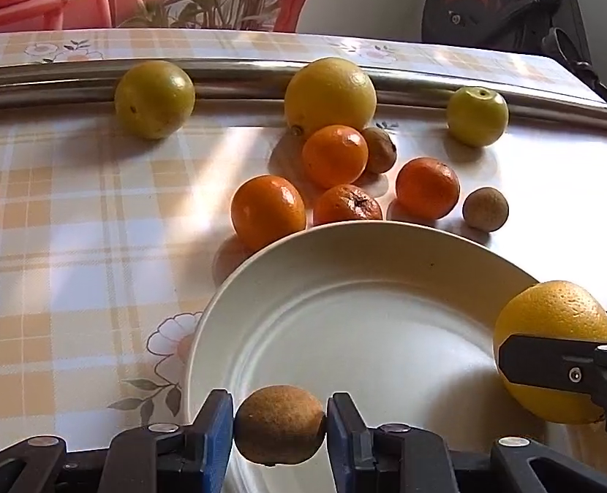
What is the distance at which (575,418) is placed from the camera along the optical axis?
19.3 cm

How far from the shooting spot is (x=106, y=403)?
0.618 feet

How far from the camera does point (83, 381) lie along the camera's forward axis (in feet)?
0.631

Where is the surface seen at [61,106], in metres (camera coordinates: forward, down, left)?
(0.319, -0.092, 0.153)

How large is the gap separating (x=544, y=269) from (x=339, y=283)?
0.144 metres

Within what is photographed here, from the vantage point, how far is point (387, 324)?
24.2 cm

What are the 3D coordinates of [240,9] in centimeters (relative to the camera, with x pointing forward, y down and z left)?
(91.7, -42.9, 11.0)

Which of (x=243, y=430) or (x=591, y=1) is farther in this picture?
(x=591, y=1)

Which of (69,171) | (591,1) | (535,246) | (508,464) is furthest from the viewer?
(591,1)

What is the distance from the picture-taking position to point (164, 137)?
0.307m

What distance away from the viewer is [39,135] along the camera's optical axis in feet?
0.963

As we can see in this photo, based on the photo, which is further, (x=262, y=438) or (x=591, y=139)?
(x=591, y=139)

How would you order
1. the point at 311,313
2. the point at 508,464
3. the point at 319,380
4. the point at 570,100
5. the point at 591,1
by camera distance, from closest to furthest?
the point at 508,464 → the point at 319,380 → the point at 311,313 → the point at 570,100 → the point at 591,1

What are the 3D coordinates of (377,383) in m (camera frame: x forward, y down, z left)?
(0.219, 0.056, -0.031)

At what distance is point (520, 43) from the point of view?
1.135 m

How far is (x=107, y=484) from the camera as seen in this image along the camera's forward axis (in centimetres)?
7.6

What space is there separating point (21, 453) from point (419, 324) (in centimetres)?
19.3

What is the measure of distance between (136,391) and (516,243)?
23.9cm

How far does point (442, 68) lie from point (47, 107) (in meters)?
0.362

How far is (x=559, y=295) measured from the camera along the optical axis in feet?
0.678

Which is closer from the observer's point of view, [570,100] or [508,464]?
[508,464]

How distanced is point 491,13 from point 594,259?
1.083 m

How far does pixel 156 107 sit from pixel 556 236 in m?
0.264
